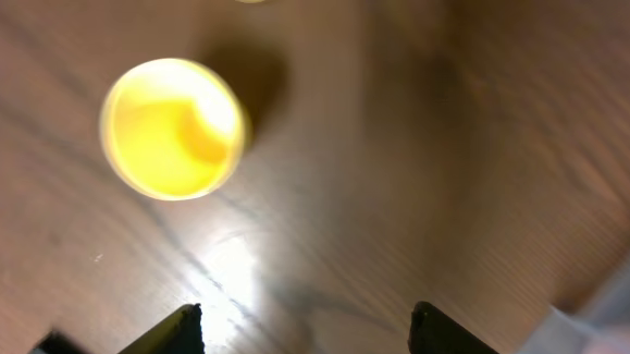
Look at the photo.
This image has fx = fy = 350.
- Do we move right or left to line up with the yellow cup?
- left
- If the end effector travels 12 cm straight along where it's pointed, does it stop short of the yellow cup? Write 1 for yes and 0 for no.
- 1
- How far is the yellow cup from the tool's pointing line, up or down, in the wrist camera image, in cm?
- up by 0.6 cm
